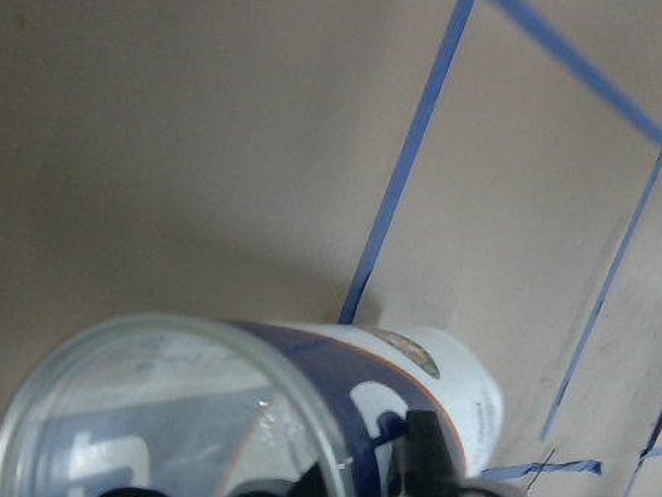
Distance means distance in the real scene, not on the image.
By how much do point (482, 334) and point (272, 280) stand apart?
161 mm

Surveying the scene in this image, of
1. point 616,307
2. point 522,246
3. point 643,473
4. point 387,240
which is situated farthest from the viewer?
point 643,473

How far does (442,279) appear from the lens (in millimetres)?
341

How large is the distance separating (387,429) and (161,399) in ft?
0.230

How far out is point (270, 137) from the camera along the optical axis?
0.801 ft

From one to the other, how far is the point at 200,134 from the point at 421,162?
0.112 meters

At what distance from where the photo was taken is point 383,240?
11.89 inches

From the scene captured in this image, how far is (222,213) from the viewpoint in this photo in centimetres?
24.1

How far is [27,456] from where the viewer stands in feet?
0.542

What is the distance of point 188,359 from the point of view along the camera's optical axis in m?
0.194

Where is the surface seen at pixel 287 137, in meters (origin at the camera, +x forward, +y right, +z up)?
(0.250, -0.015, 0.039)

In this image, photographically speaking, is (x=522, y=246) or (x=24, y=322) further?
(x=522, y=246)

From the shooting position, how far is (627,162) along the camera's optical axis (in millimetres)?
430

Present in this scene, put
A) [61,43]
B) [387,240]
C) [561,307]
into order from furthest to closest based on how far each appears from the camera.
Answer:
1. [561,307]
2. [387,240]
3. [61,43]

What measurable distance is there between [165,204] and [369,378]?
0.315 feet

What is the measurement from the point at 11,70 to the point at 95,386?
8.4cm

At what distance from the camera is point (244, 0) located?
221 mm

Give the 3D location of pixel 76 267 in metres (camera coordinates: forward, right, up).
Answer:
(0.212, -0.077, -0.006)

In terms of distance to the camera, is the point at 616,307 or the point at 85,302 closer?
the point at 85,302

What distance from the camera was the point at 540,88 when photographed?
1.124 feet

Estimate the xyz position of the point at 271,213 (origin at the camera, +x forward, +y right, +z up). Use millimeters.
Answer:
(256, -22, 13)

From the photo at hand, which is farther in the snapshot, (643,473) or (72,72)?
(643,473)

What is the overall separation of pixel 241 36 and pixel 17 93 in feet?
0.235
